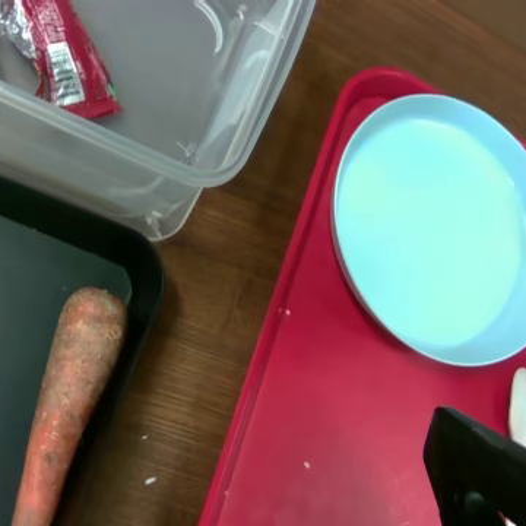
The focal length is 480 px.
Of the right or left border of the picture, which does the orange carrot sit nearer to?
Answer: Left
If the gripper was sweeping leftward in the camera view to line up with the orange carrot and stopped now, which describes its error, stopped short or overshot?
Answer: Stopped short
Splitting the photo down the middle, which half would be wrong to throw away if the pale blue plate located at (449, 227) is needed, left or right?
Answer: Right
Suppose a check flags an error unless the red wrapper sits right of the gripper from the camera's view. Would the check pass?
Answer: No
